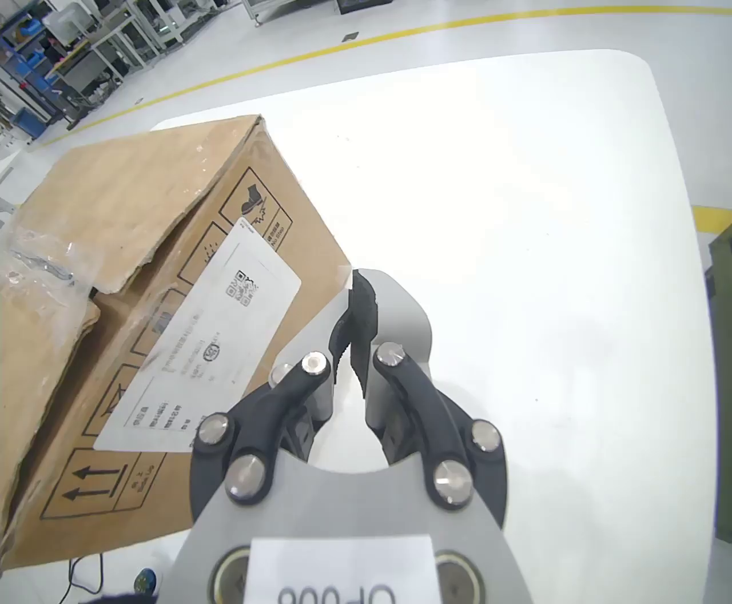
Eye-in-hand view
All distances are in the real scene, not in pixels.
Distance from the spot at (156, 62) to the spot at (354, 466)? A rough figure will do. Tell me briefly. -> 563 cm or so.
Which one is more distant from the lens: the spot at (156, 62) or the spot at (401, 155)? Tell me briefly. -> My answer is the spot at (156, 62).
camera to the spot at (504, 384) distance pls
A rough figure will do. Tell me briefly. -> It's 20 cm away.
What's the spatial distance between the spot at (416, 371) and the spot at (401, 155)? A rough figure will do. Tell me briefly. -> Just about 33 cm.
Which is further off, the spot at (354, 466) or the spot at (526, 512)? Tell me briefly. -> The spot at (354, 466) is more distant.
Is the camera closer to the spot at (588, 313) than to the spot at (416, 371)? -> No
